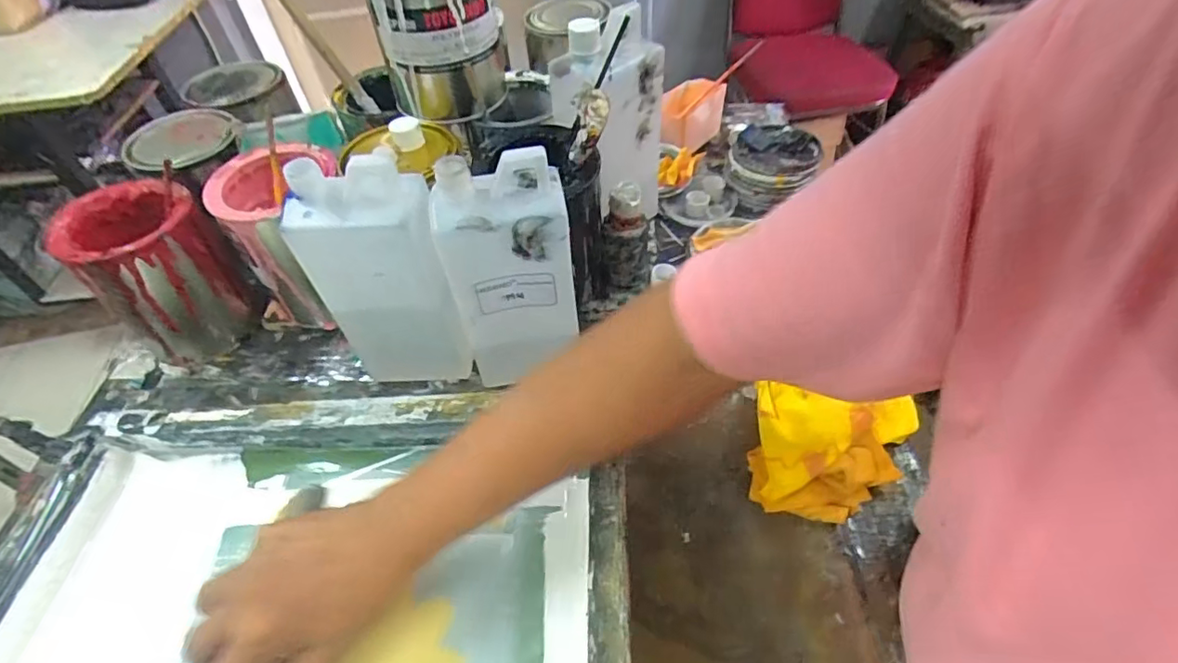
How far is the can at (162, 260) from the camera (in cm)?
53.7
